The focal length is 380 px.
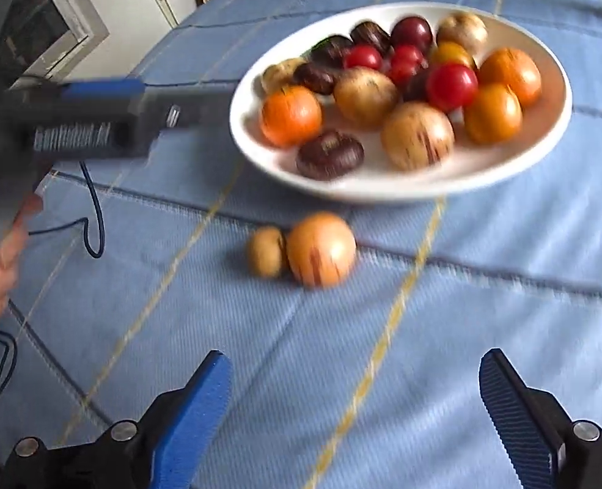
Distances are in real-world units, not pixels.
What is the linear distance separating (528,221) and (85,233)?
37.2 centimetres

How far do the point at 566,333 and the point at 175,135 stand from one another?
0.374 meters

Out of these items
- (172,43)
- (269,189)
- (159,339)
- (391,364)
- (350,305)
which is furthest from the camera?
(172,43)

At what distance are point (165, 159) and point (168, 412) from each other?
304 mm

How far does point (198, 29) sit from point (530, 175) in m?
0.562

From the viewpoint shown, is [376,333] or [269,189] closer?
[376,333]

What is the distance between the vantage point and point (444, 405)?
154 millimetres

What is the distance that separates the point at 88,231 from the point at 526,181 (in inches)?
14.77

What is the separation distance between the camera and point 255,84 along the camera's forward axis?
0.303 m

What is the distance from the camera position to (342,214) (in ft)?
0.776

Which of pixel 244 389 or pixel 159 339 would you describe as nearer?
pixel 244 389

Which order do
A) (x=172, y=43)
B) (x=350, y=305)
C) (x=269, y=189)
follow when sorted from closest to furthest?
1. (x=350, y=305)
2. (x=269, y=189)
3. (x=172, y=43)

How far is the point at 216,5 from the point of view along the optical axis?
1.963ft

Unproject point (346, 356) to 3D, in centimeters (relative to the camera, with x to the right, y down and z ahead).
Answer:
(2.2, 5.7, 18.5)

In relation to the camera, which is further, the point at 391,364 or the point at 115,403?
the point at 115,403

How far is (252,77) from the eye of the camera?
0.995 feet

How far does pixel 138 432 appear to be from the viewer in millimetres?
76

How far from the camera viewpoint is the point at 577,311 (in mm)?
153

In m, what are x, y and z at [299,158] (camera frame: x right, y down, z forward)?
(-0.002, -0.054, 0.234)

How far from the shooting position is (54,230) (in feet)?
1.175

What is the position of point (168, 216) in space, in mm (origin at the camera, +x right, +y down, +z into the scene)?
(-109, -23, 295)

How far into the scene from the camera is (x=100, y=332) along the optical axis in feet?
0.827

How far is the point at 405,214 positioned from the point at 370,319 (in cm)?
7.0
